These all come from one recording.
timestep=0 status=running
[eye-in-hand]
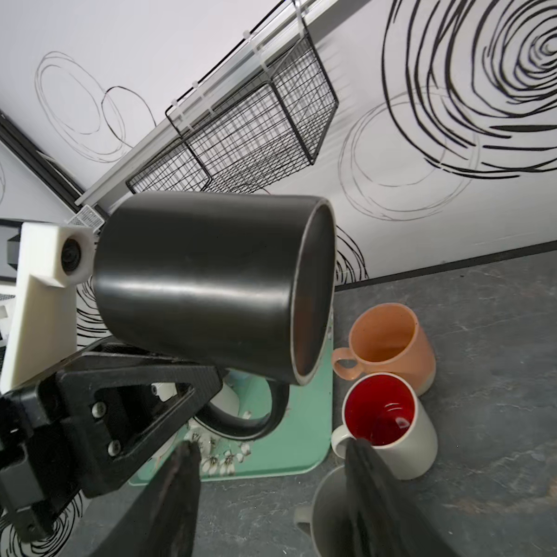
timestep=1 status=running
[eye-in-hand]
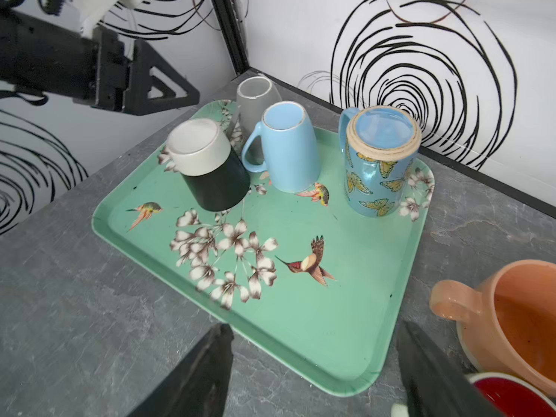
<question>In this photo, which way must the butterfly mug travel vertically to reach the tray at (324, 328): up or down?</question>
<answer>down</answer>
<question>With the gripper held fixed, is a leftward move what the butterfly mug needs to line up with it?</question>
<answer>yes</answer>
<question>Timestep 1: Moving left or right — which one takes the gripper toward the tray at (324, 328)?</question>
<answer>right</answer>
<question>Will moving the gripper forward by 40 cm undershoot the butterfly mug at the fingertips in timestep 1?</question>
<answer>no</answer>
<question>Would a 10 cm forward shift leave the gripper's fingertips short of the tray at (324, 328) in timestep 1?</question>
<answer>yes</answer>
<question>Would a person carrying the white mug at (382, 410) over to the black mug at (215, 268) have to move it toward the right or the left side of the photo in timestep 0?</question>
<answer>left</answer>
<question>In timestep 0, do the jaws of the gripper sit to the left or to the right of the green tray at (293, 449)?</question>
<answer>left</answer>
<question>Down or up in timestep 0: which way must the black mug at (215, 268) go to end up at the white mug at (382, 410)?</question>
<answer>down</answer>
